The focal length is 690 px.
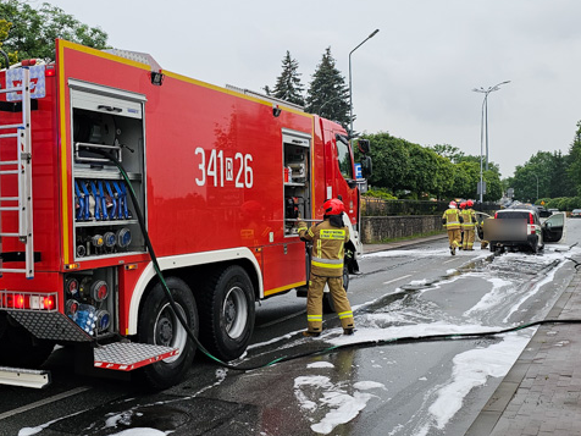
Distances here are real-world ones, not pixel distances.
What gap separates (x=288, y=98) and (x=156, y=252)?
51462 millimetres

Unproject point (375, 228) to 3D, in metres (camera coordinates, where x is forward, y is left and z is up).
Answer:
(33.64, -4.03, -0.54)

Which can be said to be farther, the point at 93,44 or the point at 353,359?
the point at 93,44

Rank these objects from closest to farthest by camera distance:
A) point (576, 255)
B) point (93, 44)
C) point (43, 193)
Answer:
point (43, 193) → point (576, 255) → point (93, 44)

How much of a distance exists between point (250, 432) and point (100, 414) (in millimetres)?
1335

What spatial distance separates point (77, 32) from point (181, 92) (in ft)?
84.0

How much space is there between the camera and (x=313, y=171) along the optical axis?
9827 millimetres

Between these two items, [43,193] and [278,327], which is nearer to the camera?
[43,193]

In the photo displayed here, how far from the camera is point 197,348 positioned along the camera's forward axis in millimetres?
7014

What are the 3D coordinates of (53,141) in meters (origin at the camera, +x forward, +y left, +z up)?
(5.10, 1.79, 0.58)

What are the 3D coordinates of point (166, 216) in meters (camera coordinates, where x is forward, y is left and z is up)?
(6.43, 1.17, 0.01)

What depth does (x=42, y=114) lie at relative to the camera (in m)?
5.13

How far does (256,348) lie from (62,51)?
449cm

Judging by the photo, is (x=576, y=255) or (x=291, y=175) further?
(x=576, y=255)

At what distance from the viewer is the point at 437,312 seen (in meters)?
11.3

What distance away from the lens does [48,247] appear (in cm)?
516

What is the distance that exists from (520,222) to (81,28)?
2004 centimetres

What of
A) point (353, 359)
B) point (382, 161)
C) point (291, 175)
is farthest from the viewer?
point (382, 161)

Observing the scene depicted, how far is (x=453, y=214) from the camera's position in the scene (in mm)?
24621

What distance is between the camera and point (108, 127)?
19.8 ft

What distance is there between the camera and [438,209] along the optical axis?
46.9 metres

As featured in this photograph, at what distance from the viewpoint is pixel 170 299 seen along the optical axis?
6390 mm

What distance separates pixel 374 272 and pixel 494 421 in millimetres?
12789
